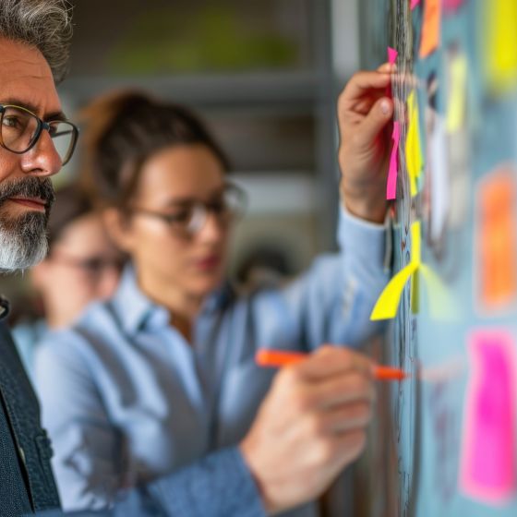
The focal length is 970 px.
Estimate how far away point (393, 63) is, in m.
0.925
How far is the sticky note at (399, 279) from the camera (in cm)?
85.7
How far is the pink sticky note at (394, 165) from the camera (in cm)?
91.2
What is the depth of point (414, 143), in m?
0.787
